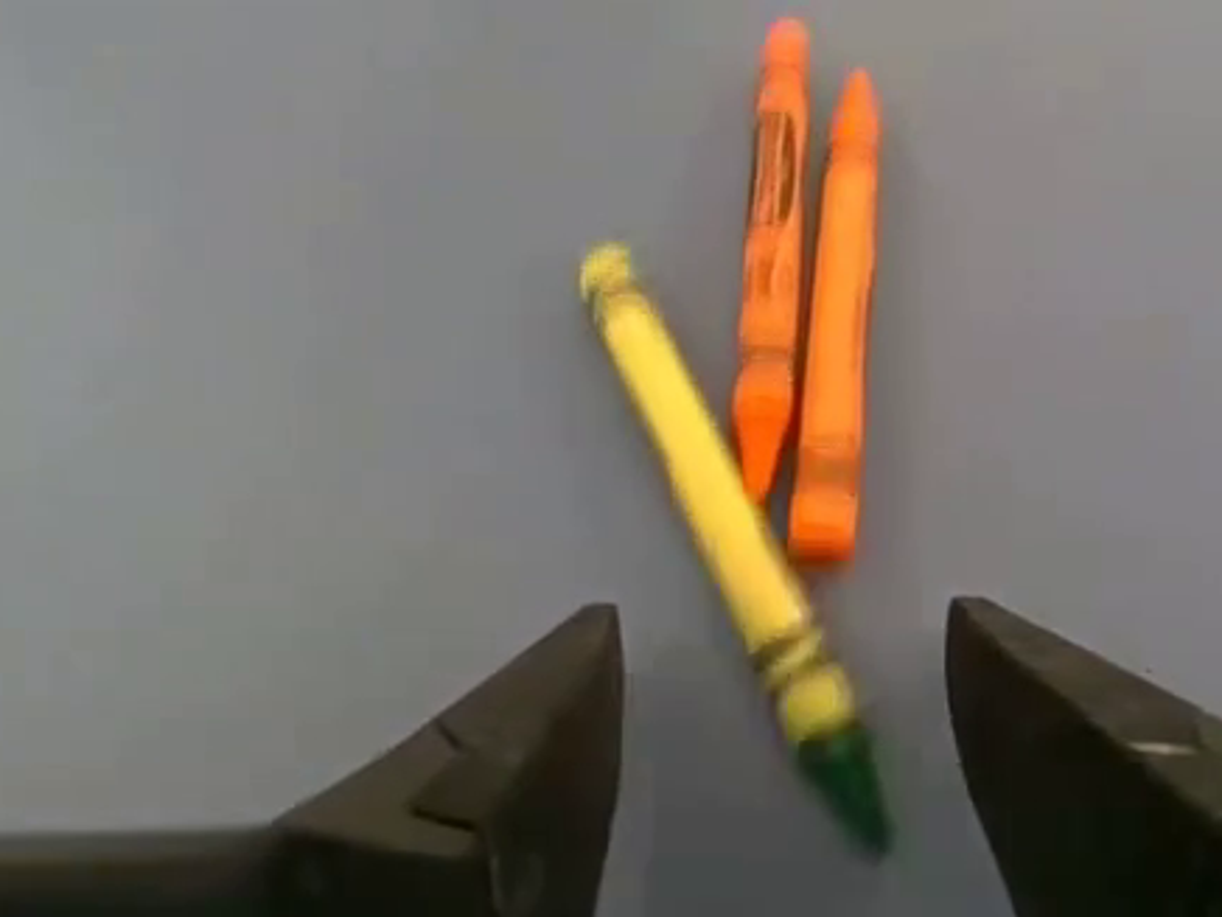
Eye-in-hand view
Question: Suppose a fan blew on the orange crayon seen at [831, 424] from the side that faces away from the centre of the picture. Which way would it get pushed, left or right?
Answer: left

Question: If objects in the photo were listed from top to bottom, which of the orange crayon seen at [831, 424] or the yellow-green crayon seen at [800, 671] would come later?
Answer: the yellow-green crayon

Question: Suppose a camera move to centre the orange crayon seen at [831, 424] is too large. Which side of centre will the orange crayon seen at [831, 424] end up on, right or left?
Answer: left

Question: Which half of the picture would contain the yellow-green crayon seen at [800, 671], right or left, after a flip that keeps the top and bottom edges where they are?
Answer: left

